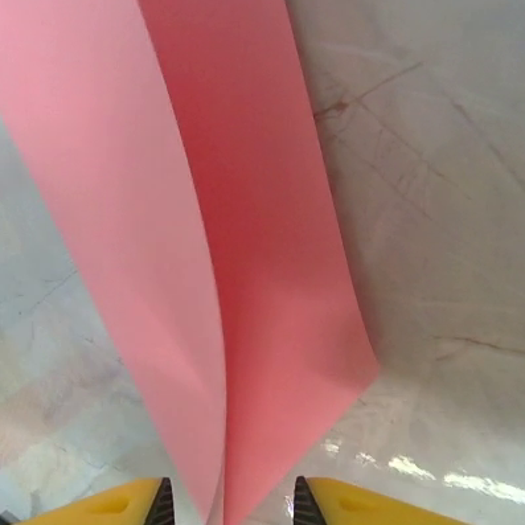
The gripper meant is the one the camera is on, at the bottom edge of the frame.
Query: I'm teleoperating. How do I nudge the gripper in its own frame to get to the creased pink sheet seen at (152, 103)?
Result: 1.6 cm left / 6.3 cm up / 4.7 cm forward
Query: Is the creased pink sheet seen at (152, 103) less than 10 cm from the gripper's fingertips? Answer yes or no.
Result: yes
